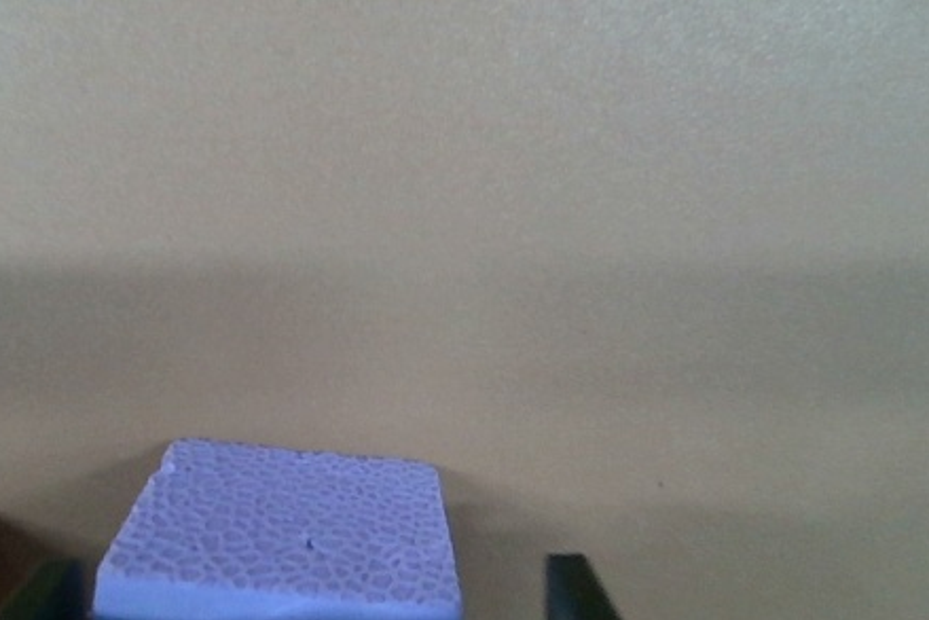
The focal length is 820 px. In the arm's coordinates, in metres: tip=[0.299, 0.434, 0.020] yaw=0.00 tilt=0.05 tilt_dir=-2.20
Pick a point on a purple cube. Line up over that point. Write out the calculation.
Purple cube: pixel (278, 606)
Where the gripper would land: (317, 570)
Offset right in the picture: about -0.003 m
Offset up in the picture: about 0.012 m, ignoring height (the point only appears below the landing spot because of the viewpoint)
Picture right, in the arm's axes = (cos(yaw), sin(yaw)) = (cos(0.00), sin(0.00)) = (1.000, 0.000)
Picture up, in the arm's axes = (-sin(yaw), cos(yaw)) = (0.000, 1.000)
Move = offset right * picture right + offset up * picture up = -0.003 * (1.000, 0.000) + 0.012 * (0.000, 1.000) = (-0.003, 0.012) m
Target = tip + move = (0.299, 0.434) + (-0.003, 0.012) = (0.296, 0.446) m
Distance to move = sqrt((-0.003)^2 + 0.012^2) = 0.012 m
Already lined up (within 0.02 m)? 0.012 < 0.02, so yes
